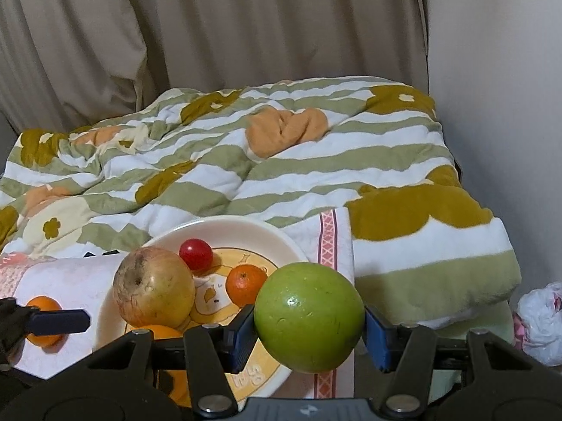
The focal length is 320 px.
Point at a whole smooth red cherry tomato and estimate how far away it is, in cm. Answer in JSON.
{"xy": [195, 254], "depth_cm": 28.6}
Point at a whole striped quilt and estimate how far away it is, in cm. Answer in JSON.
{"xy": [226, 160], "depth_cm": 72.7}
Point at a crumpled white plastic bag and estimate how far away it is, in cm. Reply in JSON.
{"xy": [550, 316], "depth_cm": 45.1}
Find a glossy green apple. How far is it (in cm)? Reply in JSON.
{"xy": [308, 323], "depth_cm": 11.5}
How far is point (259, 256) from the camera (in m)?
0.299
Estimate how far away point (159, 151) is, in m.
0.899
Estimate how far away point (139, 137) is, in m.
0.983
